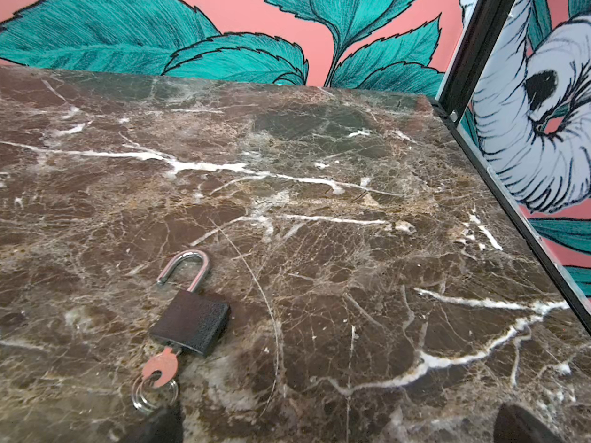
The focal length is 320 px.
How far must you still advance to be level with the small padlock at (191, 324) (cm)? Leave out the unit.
7.1
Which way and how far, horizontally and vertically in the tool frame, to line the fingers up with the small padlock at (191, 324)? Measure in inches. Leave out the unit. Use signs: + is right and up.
-3.0, -1.0
